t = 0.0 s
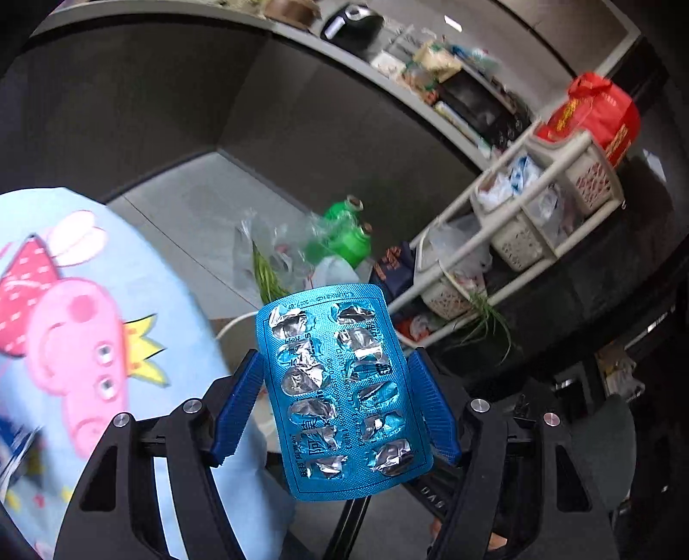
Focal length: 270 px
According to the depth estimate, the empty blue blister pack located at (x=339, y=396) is 0.107 metres from the camera.
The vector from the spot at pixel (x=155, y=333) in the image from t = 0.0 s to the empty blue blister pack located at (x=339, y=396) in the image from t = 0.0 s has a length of 0.168 metres.
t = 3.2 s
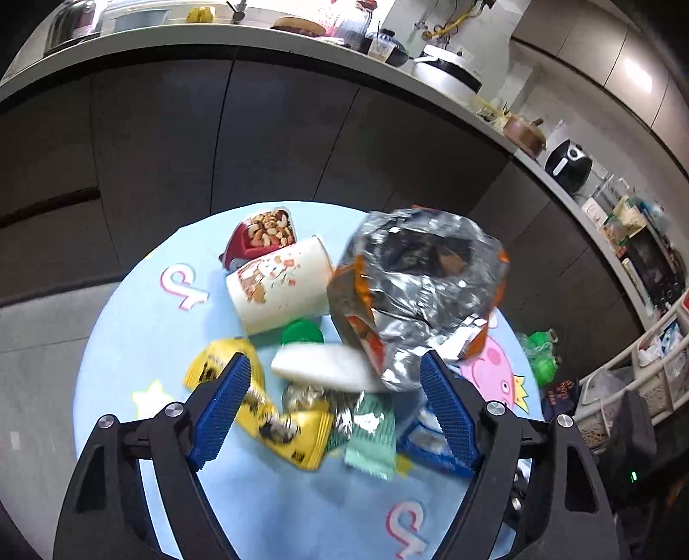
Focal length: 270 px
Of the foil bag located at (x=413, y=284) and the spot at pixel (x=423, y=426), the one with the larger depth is the spot at pixel (x=423, y=426).
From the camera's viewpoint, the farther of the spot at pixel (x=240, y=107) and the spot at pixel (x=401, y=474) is the spot at pixel (x=240, y=107).
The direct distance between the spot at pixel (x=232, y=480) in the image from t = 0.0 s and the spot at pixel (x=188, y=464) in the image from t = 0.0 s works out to 0.150 metres.
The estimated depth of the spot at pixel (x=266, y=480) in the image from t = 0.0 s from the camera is 0.178 metres.
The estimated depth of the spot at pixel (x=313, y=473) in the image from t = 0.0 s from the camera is 0.093 metres.
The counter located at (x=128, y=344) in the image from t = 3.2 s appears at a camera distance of 0.169 metres.
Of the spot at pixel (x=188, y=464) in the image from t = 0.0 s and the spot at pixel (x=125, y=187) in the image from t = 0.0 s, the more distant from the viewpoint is the spot at pixel (x=125, y=187) in the image from t = 0.0 s.
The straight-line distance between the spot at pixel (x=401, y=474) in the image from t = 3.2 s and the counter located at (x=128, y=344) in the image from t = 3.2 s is 0.260 metres.
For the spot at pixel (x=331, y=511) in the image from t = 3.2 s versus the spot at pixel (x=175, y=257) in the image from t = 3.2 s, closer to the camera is the spot at pixel (x=331, y=511) in the image from t = 3.2 s.
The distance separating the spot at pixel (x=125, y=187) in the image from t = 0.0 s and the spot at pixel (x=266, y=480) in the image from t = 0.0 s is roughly 1.171 metres.
